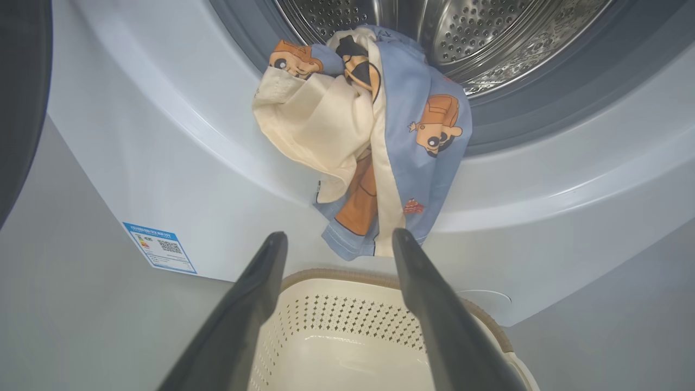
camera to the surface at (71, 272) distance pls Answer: 384 mm
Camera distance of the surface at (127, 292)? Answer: 382 mm
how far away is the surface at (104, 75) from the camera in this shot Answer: 182 mm
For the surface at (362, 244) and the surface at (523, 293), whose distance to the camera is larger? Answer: the surface at (523, 293)
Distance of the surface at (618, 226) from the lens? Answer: 237 mm
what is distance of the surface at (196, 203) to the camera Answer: 270 mm
